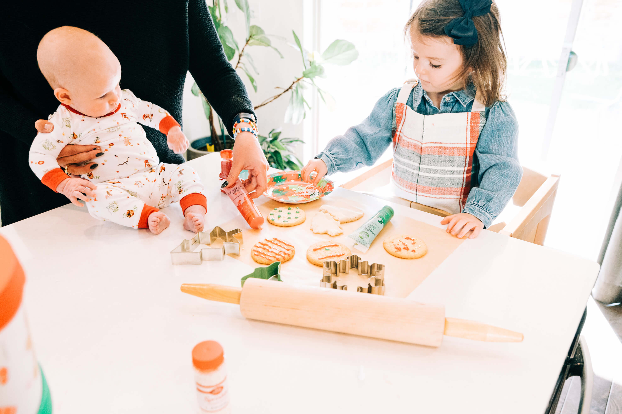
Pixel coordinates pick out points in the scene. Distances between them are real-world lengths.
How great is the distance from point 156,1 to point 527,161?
6.62 ft

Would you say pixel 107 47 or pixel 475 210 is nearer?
pixel 107 47

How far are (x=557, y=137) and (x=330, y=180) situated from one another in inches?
66.4

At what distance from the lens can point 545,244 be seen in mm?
2225

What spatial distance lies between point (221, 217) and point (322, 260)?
0.32 meters

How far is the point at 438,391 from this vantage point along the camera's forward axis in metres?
0.51

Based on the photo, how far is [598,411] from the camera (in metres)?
1.36

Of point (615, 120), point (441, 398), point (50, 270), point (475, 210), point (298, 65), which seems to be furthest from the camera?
point (298, 65)

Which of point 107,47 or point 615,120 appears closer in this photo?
point 107,47

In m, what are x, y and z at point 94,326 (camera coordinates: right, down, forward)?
(-0.34, 0.19, 0.61)

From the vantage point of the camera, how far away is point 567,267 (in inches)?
30.0

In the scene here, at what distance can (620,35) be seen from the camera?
1.83 m

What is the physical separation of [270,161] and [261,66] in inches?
32.5

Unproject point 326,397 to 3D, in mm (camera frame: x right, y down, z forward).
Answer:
(20, 245, 498)

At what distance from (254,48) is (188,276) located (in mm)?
2355

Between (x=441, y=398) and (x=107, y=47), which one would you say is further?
(x=107, y=47)

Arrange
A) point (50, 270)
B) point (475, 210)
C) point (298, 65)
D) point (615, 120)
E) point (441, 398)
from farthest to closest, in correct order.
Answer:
point (298, 65) > point (615, 120) > point (475, 210) > point (50, 270) > point (441, 398)

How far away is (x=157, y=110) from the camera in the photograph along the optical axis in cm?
102

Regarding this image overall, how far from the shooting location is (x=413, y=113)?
125 centimetres

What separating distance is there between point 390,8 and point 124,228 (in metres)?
2.20

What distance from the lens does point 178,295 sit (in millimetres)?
678

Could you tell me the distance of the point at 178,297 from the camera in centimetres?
67

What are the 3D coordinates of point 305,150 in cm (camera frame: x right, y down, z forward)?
(-5, -43, 298)
